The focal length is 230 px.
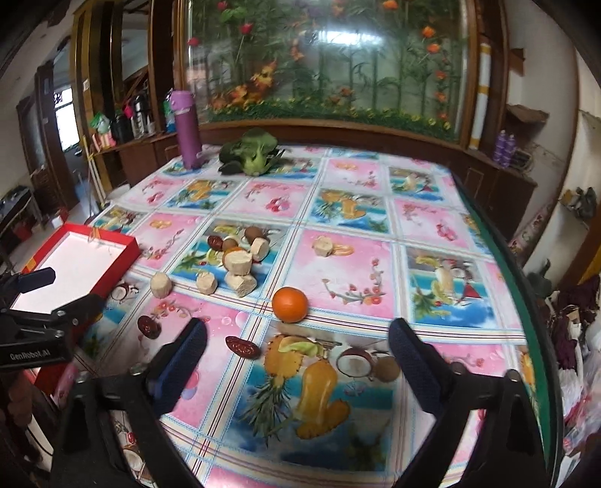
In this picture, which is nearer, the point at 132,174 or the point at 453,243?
the point at 453,243

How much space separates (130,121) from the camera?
1.194 meters

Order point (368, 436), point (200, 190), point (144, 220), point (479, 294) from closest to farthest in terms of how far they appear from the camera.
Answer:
point (368, 436), point (479, 294), point (144, 220), point (200, 190)

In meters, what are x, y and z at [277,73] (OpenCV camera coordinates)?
(-0.116, -1.027, 1.012)

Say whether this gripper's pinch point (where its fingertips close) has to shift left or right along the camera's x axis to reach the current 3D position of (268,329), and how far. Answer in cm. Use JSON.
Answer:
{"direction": "left", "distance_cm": 2.9}

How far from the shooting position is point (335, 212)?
1.194ft

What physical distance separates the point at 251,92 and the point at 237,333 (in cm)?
138.7

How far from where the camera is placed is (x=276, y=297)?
0.671 ft

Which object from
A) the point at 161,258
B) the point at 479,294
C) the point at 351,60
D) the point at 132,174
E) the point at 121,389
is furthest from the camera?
the point at 132,174

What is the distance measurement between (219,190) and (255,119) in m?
1.022

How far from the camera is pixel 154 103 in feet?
3.666

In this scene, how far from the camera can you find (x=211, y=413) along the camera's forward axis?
0.144 meters

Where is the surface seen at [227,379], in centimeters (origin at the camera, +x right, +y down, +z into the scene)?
(-5.9, 10.6, 16.9)

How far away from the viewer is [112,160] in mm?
1480

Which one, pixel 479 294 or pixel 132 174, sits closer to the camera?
pixel 479 294

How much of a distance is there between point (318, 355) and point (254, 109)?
141.1 centimetres

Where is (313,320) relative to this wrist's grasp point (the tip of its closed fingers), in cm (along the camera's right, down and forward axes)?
(1.4, 2.7, 8.9)

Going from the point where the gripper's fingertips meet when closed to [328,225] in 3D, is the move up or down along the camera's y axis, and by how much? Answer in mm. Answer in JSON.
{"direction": "up", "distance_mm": 78}

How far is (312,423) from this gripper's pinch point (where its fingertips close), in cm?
9.4

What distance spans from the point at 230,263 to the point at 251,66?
54.07 inches

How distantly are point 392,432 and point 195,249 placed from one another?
12.21 inches

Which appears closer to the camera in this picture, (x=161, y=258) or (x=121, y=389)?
(x=121, y=389)

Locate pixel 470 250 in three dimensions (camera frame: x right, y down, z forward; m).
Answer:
(0.276, -0.005, 0.295)

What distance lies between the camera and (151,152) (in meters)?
1.220

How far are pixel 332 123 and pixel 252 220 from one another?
1058mm

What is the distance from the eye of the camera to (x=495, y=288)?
0.771 ft

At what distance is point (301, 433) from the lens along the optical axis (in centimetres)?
13.6
